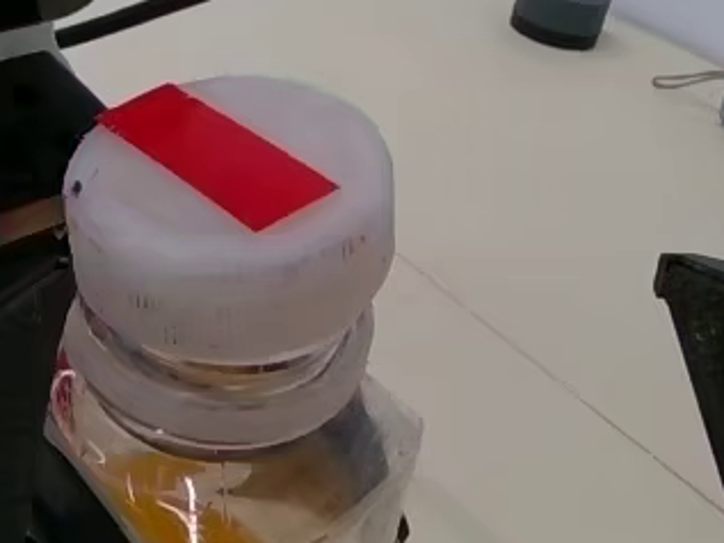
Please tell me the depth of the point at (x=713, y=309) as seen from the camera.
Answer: It's 9.7cm away.
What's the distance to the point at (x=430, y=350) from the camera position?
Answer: Somewhere near 36.0cm.
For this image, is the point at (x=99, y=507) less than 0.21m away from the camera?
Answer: yes
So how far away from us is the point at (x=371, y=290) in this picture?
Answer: The camera is 11.1cm from the point at (x=371, y=290).
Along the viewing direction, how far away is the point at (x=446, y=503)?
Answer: It's about 30.3cm away.
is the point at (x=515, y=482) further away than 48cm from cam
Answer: no
